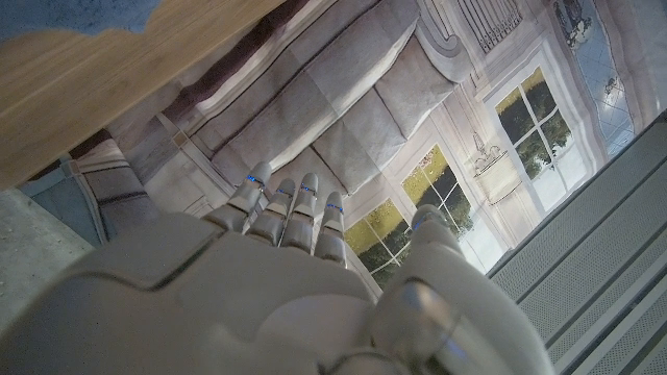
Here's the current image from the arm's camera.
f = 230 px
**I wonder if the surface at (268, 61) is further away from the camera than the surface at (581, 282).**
no

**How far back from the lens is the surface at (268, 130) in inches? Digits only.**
21.2

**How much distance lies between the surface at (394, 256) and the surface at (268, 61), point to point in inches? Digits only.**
21.1

